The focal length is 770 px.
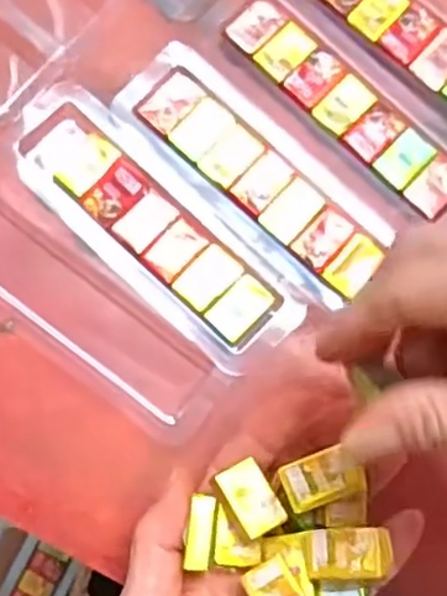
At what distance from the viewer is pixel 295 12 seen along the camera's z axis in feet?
1.147

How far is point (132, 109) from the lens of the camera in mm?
326

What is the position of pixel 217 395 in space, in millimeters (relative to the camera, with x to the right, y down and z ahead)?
(-2, 38, 298)

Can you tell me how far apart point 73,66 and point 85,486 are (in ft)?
0.570

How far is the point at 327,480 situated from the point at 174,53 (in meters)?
0.189

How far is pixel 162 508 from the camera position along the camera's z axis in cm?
25.6

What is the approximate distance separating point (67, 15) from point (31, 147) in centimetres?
6.2

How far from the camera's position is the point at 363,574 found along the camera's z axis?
24.5 cm

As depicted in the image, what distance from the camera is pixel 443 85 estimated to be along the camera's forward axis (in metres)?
0.352

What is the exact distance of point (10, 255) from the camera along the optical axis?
30.6cm

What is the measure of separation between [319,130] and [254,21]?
2.17 inches

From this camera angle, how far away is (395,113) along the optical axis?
34.4 centimetres

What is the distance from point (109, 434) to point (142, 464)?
1.7cm

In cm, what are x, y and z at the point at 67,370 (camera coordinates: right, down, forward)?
(-6.1, 2.8, 29.5)

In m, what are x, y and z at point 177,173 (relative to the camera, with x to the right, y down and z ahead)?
(-0.020, -0.050, 0.322)

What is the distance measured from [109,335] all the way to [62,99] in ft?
0.329

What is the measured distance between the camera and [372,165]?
1.103 feet

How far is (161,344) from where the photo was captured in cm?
30.4
